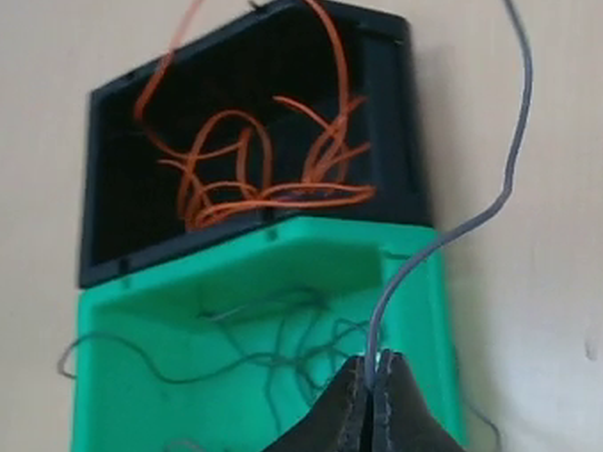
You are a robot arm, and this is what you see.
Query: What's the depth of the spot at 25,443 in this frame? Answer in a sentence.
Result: Judging by eye, the spot at 25,443 is 48.4 cm from the camera.
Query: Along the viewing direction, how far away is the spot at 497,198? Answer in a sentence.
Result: Looking through the camera, the spot at 497,198 is about 34.1 cm away.
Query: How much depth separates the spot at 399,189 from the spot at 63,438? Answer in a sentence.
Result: Compared with the spot at 399,189, the spot at 63,438 is farther from the lens by 14.3 cm.
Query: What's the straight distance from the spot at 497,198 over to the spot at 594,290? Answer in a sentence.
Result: The vector from the spot at 497,198 to the spot at 594,290 has a length of 6.9 cm.
